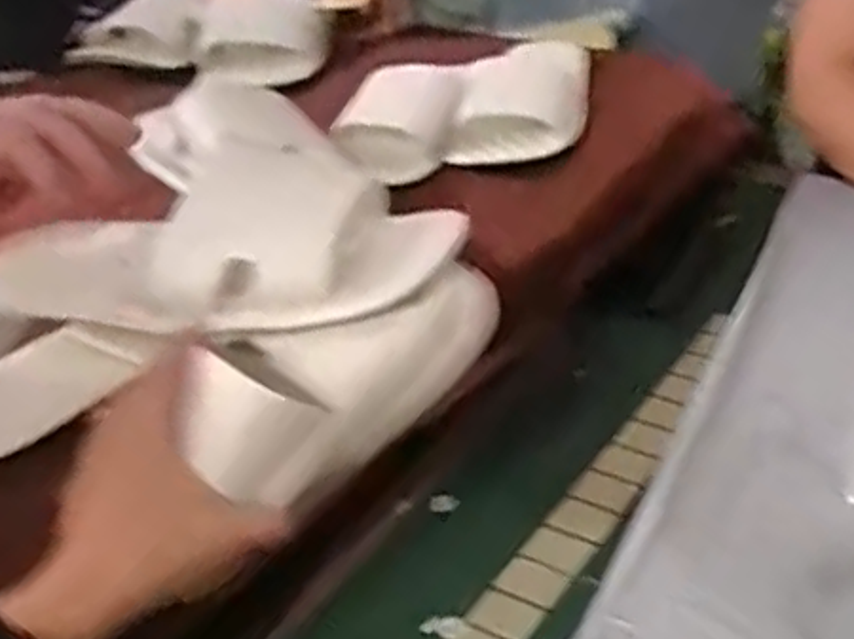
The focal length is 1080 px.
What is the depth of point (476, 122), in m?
0.843
